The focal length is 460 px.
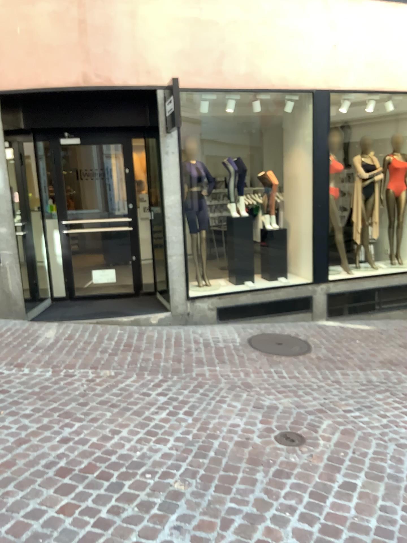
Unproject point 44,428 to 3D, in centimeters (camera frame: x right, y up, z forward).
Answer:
(-102, -101, 291)

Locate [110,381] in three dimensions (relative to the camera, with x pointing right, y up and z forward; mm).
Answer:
(-780, -927, 3787)

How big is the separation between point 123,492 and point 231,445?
778 millimetres

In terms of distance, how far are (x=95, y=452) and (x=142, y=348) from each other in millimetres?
2150

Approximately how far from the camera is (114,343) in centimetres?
486

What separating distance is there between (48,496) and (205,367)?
7.27 feet

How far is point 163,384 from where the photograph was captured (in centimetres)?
381

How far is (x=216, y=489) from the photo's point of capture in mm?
2332

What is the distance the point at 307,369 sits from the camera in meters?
4.39

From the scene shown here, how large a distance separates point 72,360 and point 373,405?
2635mm

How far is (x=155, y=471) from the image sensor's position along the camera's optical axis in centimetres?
248

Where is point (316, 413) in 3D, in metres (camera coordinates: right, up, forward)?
(0.81, -1.05, 3.34)

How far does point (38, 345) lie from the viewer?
4.58 meters

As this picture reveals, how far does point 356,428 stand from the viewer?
312cm

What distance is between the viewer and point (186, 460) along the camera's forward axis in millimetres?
2609

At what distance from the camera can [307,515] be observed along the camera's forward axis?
2156 mm
